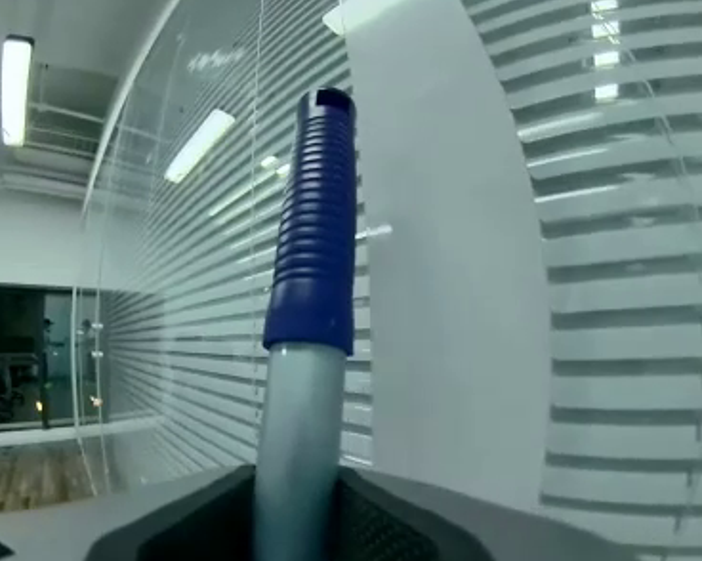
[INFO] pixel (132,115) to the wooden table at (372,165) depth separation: wooden table not found
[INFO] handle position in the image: (309,260)
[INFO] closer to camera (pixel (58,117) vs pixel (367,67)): pixel (367,67)
